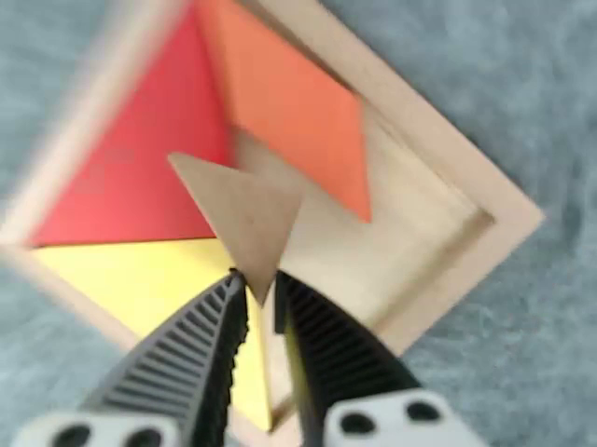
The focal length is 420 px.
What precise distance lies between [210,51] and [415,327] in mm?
108

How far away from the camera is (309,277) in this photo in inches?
5.58

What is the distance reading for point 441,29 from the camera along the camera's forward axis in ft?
0.39

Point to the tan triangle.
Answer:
(244, 224)

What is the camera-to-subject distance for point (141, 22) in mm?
123

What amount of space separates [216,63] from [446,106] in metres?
0.07

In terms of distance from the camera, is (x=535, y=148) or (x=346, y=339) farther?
(x=535, y=148)

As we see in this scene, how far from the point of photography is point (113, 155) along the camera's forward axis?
130 millimetres

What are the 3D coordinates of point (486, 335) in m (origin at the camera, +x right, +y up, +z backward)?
(0.064, -0.037, -0.143)

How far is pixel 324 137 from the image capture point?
0.12 m

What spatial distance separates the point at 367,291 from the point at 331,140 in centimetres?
5.2

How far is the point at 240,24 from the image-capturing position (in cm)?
11.7

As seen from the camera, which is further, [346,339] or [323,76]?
[323,76]

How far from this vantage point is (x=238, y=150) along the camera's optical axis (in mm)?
132

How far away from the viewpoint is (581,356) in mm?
142

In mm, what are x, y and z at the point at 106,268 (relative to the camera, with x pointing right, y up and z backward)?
(-64, -15, -140)

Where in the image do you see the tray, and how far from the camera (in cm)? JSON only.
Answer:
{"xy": [448, 270], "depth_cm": 13.6}

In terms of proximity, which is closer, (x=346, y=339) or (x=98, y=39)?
(x=346, y=339)
